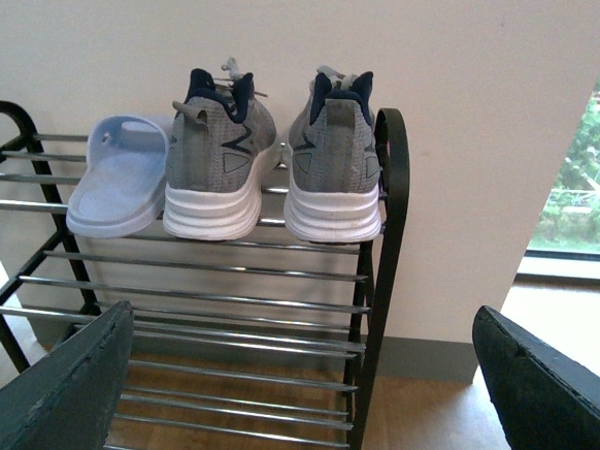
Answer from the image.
Input: Looking at the image, is the sneaker at (330, 205) situated on the gripper's left or right?
Output: Right.
Input: would 20 inches of forward travel leave the gripper short of the sneaker at (330, 205)
Output: No.
